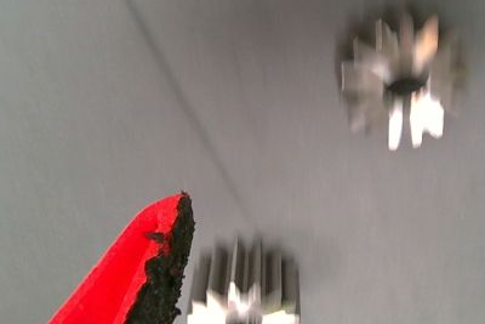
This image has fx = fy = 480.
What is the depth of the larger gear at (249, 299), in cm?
22.0
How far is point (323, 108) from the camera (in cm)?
18.7
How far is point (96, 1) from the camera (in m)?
0.160
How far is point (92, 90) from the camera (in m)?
0.177
